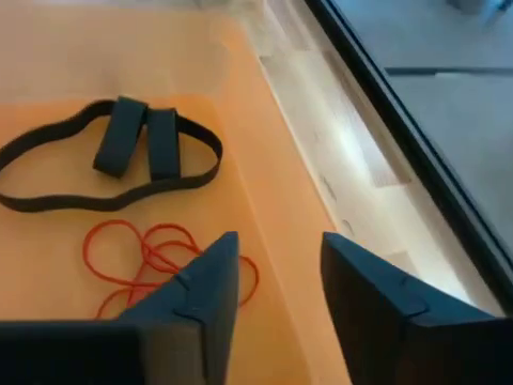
(1) Should the TCP slide left or right to align with the orange bin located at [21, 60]?
Solution: Left
(2) Along the line the hand is pointing, how far ahead of the fingertips does the orange bin lie (cm)?
Solution: 14.1 cm
(3) Gripper frame: the orange bin's up/down offset from the tool axis (cm)?
Solution: 5.6 cm up
